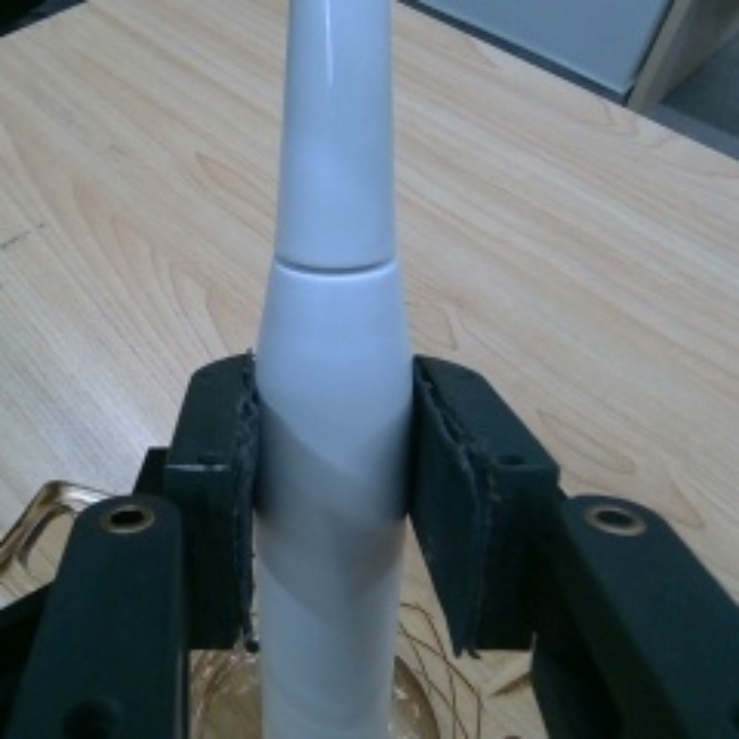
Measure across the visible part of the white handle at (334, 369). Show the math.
Actual size ≈ 2.1 cm
Edge pixels: (257, 369), (411, 369)
Apparent size = 411 - 257 = 154 px
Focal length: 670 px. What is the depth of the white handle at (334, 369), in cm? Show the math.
Depth = focal length * actual size / apparent size = 670 * 2.1 / 154 = 9.1 cm
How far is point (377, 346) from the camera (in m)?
0.086
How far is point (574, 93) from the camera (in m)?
0.347
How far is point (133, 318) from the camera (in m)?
0.260
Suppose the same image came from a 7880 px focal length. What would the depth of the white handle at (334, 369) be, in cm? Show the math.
Depth = focal length * actual size / apparent size = 7880 * 2.1 / 154 = 107.5 cm
